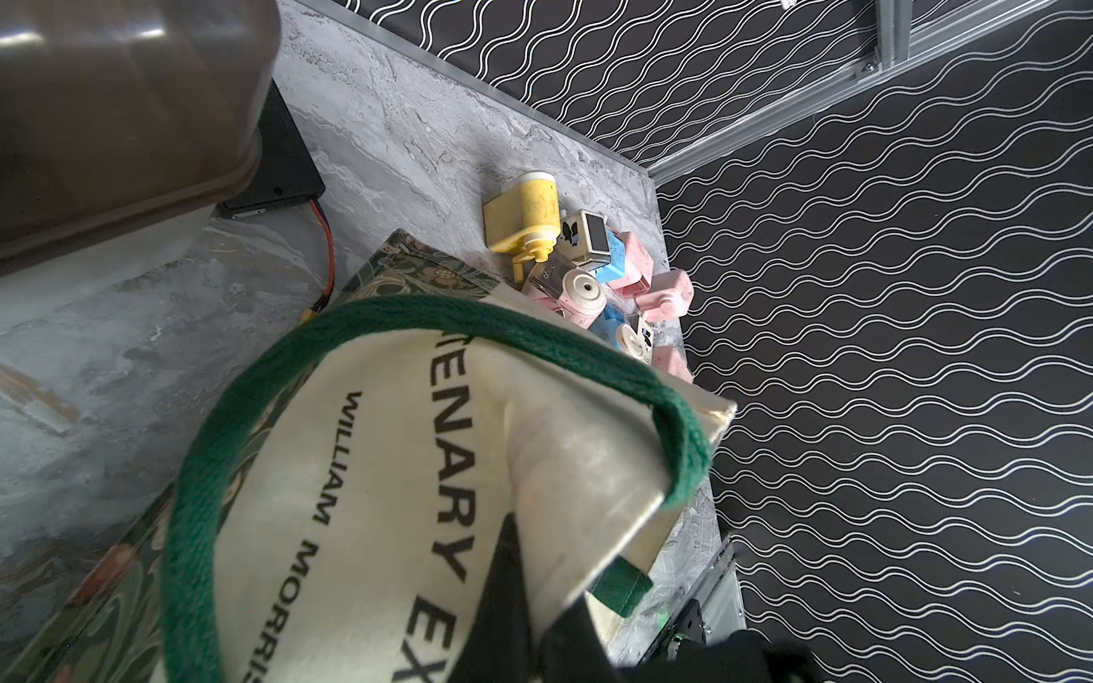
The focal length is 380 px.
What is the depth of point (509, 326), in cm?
10.8
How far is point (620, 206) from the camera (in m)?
0.722
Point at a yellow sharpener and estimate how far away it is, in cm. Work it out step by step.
Position in the image: (521, 219)
Edges: (492, 250), (557, 199)
Span in the image = √((557 - 492)² + (250 - 199)²) = 83 px
Real span ≈ 8.9 cm
Distance from the camera = focal length · real span / span in the image = 380 · 8.9 / 83 = 40.7 cm
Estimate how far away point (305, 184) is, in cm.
28.0
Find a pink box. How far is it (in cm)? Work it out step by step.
Position in the image: (666, 302)
Edges: (657, 275), (672, 318)
Span in the image = √((672 - 657)² + (318 - 275)²) = 46 px
Real span ≈ 7.4 cm
Distance from the camera = focal length · real span / span in the image = 380 · 7.4 / 46 = 61.1 cm
